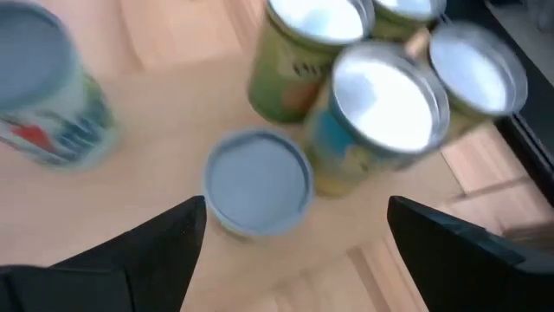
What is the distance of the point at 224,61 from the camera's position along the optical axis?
0.833ft

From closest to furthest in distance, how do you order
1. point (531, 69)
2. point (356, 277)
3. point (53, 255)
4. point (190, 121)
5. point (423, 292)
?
point (423, 292), point (53, 255), point (190, 121), point (356, 277), point (531, 69)

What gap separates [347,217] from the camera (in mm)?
221

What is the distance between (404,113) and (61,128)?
186 millimetres

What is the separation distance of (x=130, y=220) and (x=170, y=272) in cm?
13.1

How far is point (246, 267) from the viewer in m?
0.192

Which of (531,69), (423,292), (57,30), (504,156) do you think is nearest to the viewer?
(423,292)

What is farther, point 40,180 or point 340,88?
point 40,180

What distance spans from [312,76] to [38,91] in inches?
5.74

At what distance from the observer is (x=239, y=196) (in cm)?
15.6

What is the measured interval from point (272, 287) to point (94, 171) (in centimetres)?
14.8

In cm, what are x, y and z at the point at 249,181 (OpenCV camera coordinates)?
(-1.5, 1.4, 16.1)

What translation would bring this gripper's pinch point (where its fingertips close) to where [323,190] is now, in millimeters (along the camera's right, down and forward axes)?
(26, 6, 104)

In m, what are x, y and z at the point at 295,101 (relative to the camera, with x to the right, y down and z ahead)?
(0.015, -0.042, 0.210)

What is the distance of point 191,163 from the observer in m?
0.212

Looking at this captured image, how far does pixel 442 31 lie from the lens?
0.579ft

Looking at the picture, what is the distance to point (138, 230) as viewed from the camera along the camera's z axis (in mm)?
75

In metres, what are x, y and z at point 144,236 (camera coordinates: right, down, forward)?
(-0.033, 0.020, 0.072)

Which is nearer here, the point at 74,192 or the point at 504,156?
the point at 74,192

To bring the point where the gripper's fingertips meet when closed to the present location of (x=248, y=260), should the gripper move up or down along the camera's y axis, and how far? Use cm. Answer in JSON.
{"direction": "down", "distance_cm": 5.3}

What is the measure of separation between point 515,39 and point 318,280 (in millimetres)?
2409

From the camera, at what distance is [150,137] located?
213 mm

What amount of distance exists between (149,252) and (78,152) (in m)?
0.150

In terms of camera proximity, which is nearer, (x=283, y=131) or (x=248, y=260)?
(x=248, y=260)

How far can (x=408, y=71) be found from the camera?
0.517ft

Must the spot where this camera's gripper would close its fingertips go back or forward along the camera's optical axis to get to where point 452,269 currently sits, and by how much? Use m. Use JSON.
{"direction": "back", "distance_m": 0.035}

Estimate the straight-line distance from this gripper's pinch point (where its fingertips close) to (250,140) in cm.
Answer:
7.0
